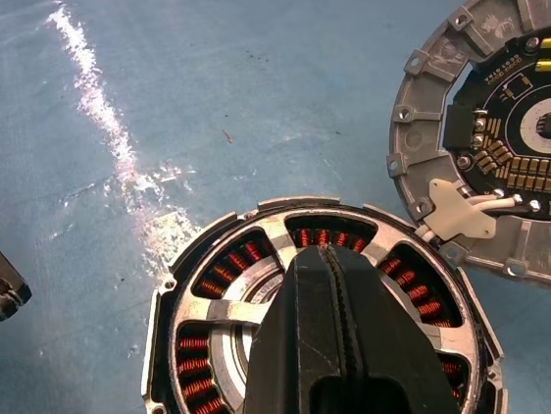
<question>Compare the depth of point (44, 44) and point (369, 269); which is closer to the camera?
A: point (369, 269) B: point (44, 44)</question>
<answer>A: point (369, 269)</answer>
<question>Tell me the distance from the viewpoint to point (110, 391).
A: 19.4cm B: 44.6cm C: 12.8cm D: 29.5cm</question>
<answer>C: 12.8cm</answer>
<question>Between point (318, 111) and point (45, 184), which is at greater depth?
A: point (318, 111) B: point (45, 184)</question>
<answer>A: point (318, 111)</answer>
<question>depth from camera for point (314, 272)
A: 3.3cm B: 5.2cm C: 8.3cm</question>
<answer>C: 8.3cm</answer>
<question>Point (377, 41) is how far from the camera?
A: 28.0cm B: 45.3cm</question>
<answer>A: 28.0cm</answer>
<question>Tell me how far it is between point (314, 272) and point (377, 41).
A: 5.6cm B: 24.7cm C: 15.1cm D: 9.2cm</question>
<answer>B: 24.7cm</answer>
